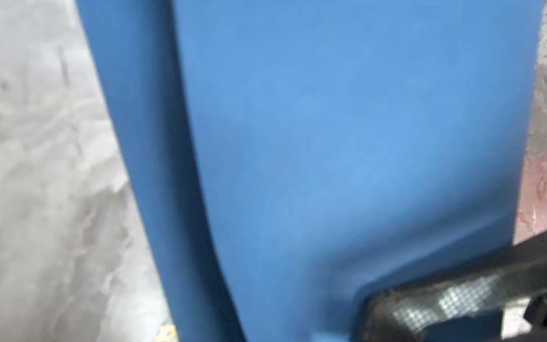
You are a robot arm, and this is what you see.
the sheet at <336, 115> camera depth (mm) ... 77
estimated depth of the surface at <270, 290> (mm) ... 81
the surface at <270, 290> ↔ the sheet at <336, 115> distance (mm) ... 37
